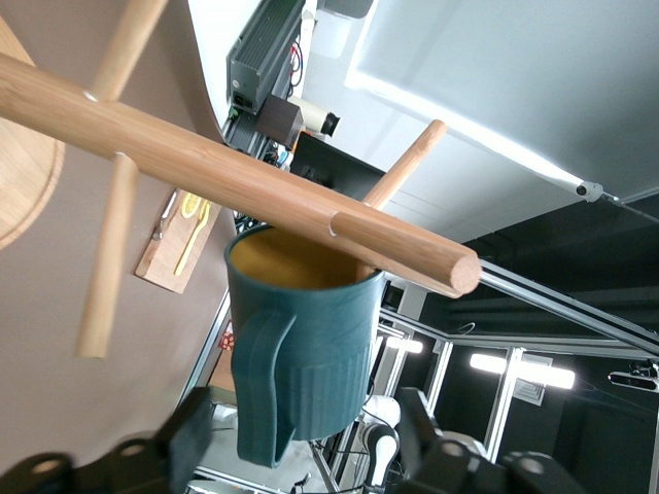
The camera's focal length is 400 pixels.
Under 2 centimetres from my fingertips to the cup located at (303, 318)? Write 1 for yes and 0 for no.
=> 0
